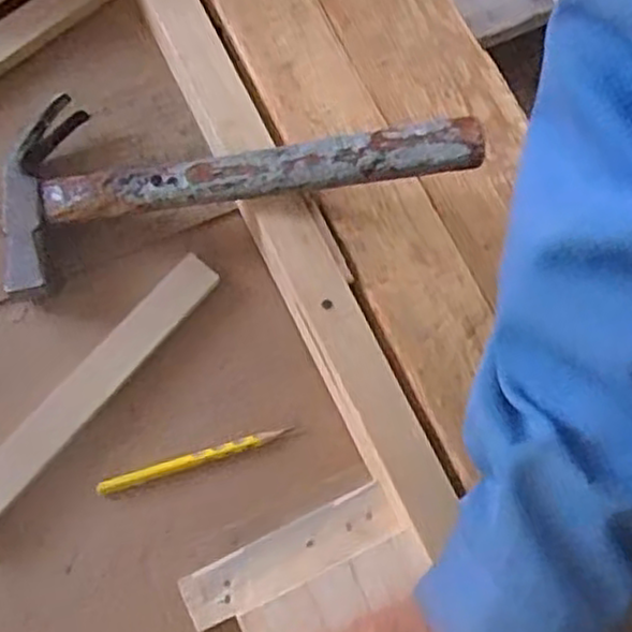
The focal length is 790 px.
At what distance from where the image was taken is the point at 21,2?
50.4cm

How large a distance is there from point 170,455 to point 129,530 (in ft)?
0.161

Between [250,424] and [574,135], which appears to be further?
[250,424]

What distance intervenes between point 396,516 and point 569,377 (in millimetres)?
147

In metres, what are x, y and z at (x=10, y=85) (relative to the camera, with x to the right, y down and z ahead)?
(-0.196, -0.148, 0.490)

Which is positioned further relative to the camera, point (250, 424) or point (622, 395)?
point (250, 424)

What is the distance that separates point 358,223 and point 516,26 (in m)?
1.074

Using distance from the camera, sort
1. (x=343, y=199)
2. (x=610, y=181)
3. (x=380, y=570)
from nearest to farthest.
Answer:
1. (x=610, y=181)
2. (x=380, y=570)
3. (x=343, y=199)

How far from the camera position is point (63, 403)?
17.58 inches

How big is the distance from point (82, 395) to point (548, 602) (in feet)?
0.880

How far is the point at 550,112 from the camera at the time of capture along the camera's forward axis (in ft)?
1.217

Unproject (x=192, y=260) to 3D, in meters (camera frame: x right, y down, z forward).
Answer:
(-0.078, -0.035, 0.492)

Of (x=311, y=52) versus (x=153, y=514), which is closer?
(x=153, y=514)

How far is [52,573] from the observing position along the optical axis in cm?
44.2

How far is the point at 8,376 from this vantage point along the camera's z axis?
17.84 inches

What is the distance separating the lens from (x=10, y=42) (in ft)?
1.619

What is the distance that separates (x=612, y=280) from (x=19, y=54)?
1.258ft

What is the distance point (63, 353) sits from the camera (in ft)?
1.539

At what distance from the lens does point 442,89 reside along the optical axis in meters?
0.553

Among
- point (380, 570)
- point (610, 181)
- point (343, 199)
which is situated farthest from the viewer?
point (343, 199)

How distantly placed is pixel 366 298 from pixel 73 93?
0.235 meters

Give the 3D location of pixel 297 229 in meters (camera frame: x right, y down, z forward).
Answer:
(-0.011, -0.053, 0.476)

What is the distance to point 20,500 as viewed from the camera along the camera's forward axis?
0.441 meters
